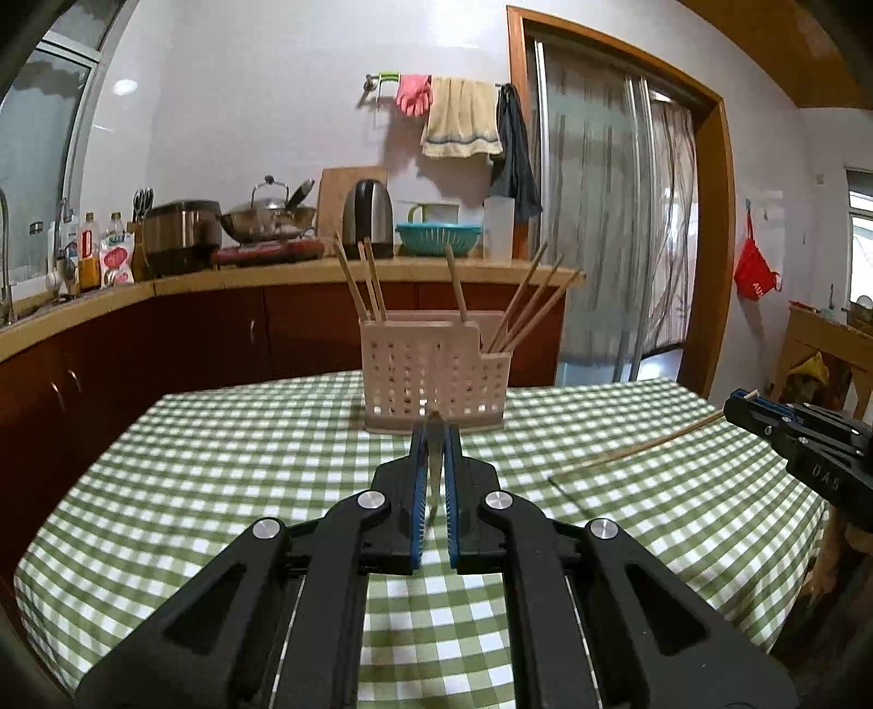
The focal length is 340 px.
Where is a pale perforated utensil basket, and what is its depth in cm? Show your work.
Pixel: (423, 360)
Opposite edges: (363, 372), (509, 368)
Apparent size = sqrt((509 - 363)^2 + (372 - 368)^2) = 146 px
True size ≈ 17.8 cm
Distance from the camera = focal length * true size / apparent size = 340 * 17.8 / 146 = 41.5 cm
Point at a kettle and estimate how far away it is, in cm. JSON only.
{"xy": [368, 217], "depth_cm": 82.3}
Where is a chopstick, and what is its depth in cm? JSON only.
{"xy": [356, 299], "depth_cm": 36.0}
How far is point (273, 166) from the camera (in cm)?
108.3
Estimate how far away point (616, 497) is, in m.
0.295
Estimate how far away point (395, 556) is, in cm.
6.3
